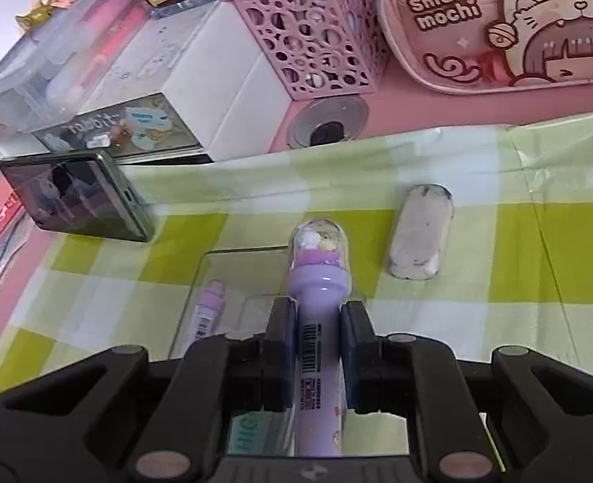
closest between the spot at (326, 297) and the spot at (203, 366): The spot at (203, 366).
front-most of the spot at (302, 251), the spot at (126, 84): The spot at (302, 251).
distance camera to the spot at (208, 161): 30.1 centimeters.
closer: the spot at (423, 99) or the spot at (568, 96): The spot at (568, 96).
